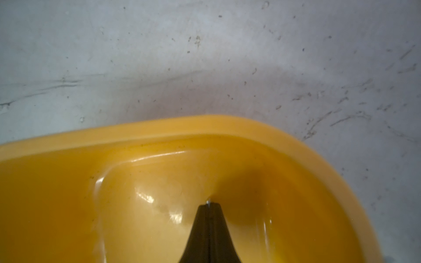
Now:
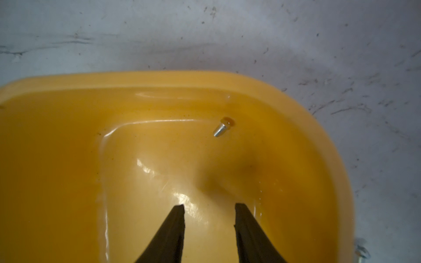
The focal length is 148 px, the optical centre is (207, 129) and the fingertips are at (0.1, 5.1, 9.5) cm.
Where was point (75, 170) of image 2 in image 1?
[68, 221]
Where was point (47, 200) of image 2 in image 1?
out of view
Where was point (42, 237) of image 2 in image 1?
out of view
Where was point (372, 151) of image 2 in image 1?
[380, 159]
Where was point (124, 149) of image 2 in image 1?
[120, 190]
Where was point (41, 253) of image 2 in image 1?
out of view
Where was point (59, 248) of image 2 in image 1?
out of view
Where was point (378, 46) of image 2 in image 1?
[364, 53]
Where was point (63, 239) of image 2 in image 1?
out of view
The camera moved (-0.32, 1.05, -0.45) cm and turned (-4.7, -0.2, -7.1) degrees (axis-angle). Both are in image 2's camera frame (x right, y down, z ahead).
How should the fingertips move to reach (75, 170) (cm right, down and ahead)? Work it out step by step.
In image 1: (68, 221)
Lens distortion: small, but non-square pixels can throw off triangulation
Estimated depth ~ 11.2 cm
Right of the camera ~ -10.0 cm
Down from the camera ~ 2.9 cm
Offset = (right, down, depth) - fingertips = (-10.0, 2.9, 11.2) - (0.1, 5.1, 9.5) = (-10.1, -2.2, 1.7) cm
Between the fingers? no
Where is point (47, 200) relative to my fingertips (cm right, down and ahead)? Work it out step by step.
In image 1: out of view, so can't triangulate
Estimated depth ~ 9.6 cm
Right of the camera ~ -10.4 cm
Down from the camera ~ 4.3 cm
Offset = (right, down, depth) - fingertips = (-10.4, 4.3, 9.6) - (0.1, 5.1, 9.5) = (-10.5, -0.8, 0.1) cm
Between the fingers? no
